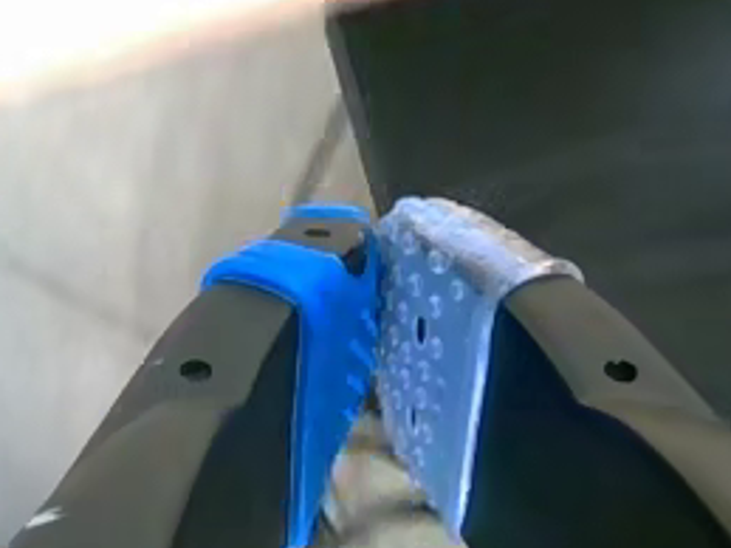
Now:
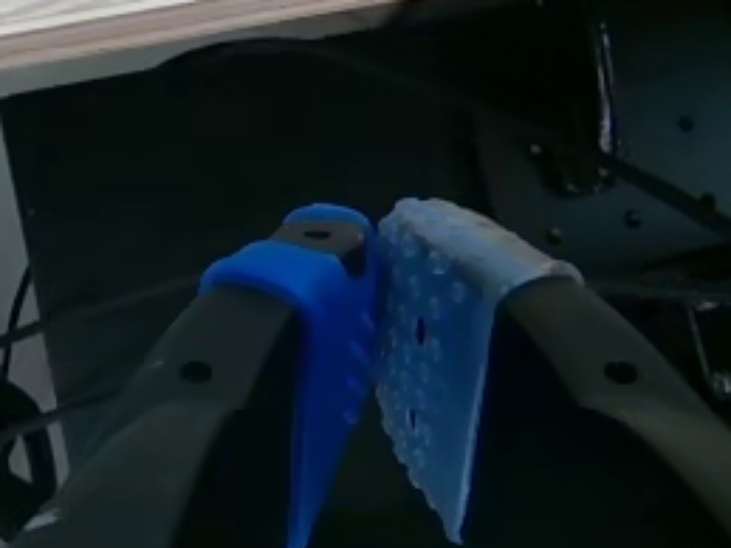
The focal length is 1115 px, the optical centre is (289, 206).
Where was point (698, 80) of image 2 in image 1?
out of view
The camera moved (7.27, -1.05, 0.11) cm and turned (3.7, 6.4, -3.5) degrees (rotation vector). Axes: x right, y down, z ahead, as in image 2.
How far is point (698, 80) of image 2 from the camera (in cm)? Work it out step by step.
In image 1: out of view, so can't triangulate
Estimated depth ≈ 40.5 cm
